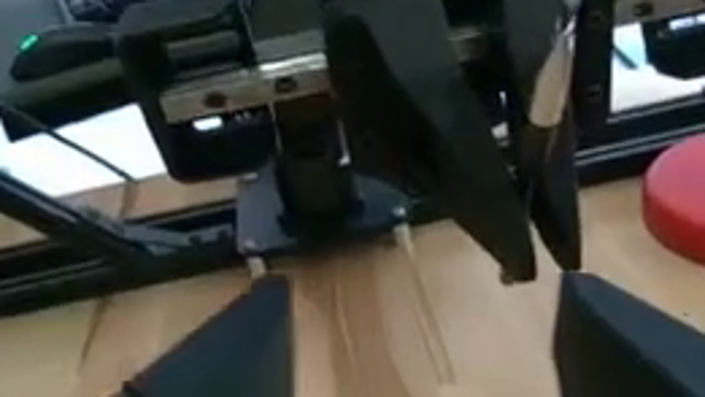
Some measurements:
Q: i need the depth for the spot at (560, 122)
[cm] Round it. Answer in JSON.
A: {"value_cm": 20}
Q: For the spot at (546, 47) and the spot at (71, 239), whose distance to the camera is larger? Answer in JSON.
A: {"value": "spot at (71, 239)"}
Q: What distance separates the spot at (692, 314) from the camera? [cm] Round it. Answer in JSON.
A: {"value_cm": 51}
